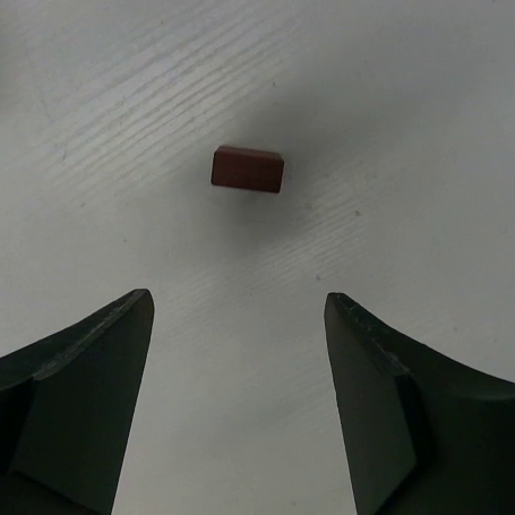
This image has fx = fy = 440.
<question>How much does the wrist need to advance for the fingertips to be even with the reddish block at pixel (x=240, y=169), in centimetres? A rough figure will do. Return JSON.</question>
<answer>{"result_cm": 6}</answer>
